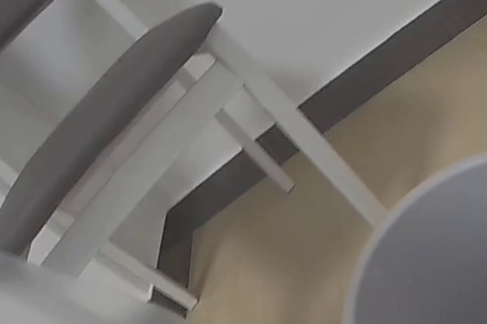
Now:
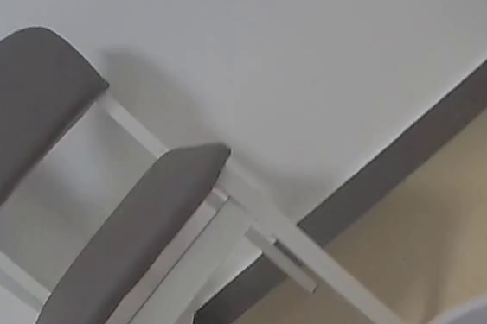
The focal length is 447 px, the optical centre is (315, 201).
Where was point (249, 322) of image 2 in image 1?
[223, 222]
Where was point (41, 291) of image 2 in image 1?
[8, 173]
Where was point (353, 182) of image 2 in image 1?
[337, 83]
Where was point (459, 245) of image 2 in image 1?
[443, 147]
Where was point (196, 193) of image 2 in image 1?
[183, 49]
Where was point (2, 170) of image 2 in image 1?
out of view
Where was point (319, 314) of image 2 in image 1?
[295, 213]
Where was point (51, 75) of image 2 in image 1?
out of view
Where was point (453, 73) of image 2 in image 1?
out of view
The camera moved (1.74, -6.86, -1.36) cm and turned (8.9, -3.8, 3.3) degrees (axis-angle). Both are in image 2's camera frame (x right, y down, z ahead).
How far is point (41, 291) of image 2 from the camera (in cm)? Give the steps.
Same point in image 1: (8, 173)
Lens distortion: too large to triangulate
Estimated depth ≈ 70.9 cm
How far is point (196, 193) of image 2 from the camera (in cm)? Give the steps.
Same point in image 1: (183, 49)
Lens distortion: too large to triangulate
Estimated depth ≈ 44.9 cm
